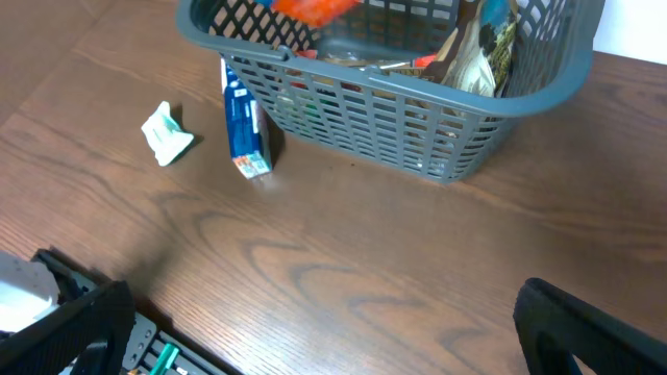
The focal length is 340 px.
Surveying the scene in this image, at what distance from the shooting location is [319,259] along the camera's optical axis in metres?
0.534

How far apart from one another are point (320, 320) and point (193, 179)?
1.135 feet

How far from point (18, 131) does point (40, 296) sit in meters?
0.580

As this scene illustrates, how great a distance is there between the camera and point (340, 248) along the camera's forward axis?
0.535 m

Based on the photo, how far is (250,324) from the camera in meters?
0.513

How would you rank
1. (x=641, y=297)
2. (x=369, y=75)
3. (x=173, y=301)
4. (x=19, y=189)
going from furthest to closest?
(x=19, y=189)
(x=173, y=301)
(x=641, y=297)
(x=369, y=75)

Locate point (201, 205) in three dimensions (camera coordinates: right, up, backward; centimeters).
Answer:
(-23.1, -3.5, -60.5)

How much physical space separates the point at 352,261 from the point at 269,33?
40.4 cm

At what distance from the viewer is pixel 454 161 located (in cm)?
43.7

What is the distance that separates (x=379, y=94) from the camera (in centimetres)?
37.3

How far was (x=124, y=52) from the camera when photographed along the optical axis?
2.641 ft

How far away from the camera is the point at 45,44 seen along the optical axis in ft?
2.609

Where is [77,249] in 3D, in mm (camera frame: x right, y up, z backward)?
(-463, -116, -614)

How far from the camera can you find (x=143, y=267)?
578mm

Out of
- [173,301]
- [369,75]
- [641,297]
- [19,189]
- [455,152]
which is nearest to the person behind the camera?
[369,75]

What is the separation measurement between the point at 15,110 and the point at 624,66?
1267 millimetres

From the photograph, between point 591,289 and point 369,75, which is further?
point 591,289

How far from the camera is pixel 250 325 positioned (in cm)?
51.2

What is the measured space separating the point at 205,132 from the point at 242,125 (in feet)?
0.462

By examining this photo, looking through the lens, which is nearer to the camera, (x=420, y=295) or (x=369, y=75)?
(x=369, y=75)

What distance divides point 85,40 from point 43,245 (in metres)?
0.537

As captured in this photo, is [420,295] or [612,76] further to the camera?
[612,76]

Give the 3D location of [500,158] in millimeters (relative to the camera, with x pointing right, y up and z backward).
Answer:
(277, 44, -548)
